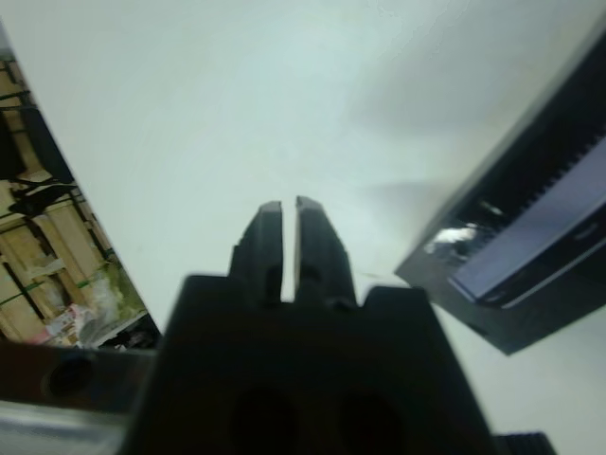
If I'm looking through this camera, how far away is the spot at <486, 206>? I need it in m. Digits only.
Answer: 0.091
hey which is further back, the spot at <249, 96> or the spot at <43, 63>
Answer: spot at <43, 63>
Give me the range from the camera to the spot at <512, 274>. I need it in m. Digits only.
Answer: 0.095
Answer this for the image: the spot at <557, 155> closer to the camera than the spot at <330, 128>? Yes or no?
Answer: yes
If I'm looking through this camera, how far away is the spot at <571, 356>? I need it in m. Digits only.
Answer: 0.121
